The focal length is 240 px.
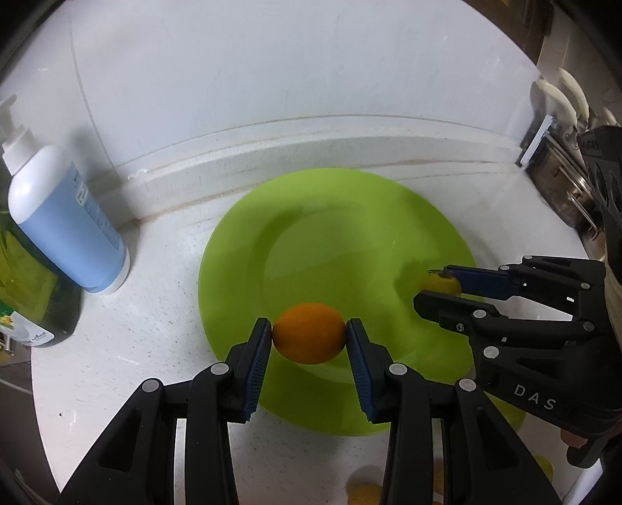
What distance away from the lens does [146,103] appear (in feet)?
0.408

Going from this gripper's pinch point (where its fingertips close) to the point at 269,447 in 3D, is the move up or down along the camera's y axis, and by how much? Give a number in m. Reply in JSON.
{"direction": "down", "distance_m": 0.079}

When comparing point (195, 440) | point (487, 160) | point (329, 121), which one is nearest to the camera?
point (195, 440)

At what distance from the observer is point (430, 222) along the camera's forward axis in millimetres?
197

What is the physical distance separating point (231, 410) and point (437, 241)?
199 mm

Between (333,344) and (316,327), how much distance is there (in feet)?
0.040

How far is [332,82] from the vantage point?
0.565ft

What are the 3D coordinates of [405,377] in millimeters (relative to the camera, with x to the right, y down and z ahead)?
(33, 39, 70)

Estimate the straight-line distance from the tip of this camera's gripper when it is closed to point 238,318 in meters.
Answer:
0.046

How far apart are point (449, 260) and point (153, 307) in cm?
24.6

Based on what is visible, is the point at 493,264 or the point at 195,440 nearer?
the point at 195,440

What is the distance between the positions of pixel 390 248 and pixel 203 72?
0.212m

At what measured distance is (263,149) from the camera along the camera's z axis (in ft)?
0.652

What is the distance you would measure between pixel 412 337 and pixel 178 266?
0.622ft

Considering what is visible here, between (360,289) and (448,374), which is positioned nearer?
(448,374)

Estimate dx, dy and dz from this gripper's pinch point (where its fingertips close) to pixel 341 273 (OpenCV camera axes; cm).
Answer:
(2.6, -2.7, 4.8)

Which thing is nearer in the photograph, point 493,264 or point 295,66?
point 295,66

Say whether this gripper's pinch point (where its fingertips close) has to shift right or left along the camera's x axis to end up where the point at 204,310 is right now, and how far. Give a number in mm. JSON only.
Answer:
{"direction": "left", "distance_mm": 65}

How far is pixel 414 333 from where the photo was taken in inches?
6.05

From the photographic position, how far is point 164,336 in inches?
5.74

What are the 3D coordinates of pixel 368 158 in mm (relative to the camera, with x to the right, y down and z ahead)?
(69, -121, 250)

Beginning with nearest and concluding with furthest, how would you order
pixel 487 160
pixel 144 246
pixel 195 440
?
1. pixel 195 440
2. pixel 144 246
3. pixel 487 160

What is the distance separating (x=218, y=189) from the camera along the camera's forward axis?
0.704 feet

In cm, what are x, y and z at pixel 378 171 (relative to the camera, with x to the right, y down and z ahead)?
(8.2, -10.8, 25.8)

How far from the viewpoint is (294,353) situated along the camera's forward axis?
10.8 cm

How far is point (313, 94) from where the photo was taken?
178mm

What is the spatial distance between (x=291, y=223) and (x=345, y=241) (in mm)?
46
